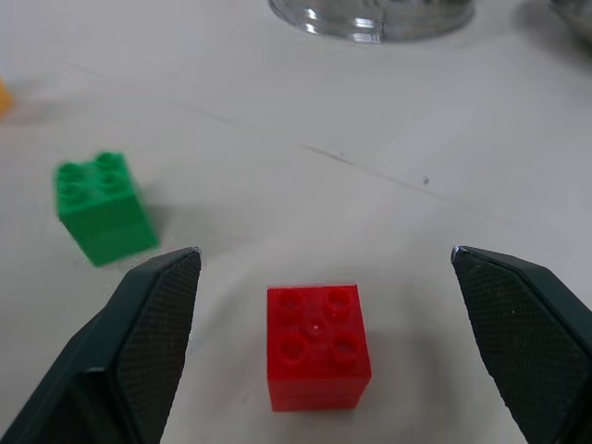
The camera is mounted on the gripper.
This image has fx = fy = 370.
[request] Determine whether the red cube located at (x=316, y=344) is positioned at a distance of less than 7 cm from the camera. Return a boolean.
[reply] false
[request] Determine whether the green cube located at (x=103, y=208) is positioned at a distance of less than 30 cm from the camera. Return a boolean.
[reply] true
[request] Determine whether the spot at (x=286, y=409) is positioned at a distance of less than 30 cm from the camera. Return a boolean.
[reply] true
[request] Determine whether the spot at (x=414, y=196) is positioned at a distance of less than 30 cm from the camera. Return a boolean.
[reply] true
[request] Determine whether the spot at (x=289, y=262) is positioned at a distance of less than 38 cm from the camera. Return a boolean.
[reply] true
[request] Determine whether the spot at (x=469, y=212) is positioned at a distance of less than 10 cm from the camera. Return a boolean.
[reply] false
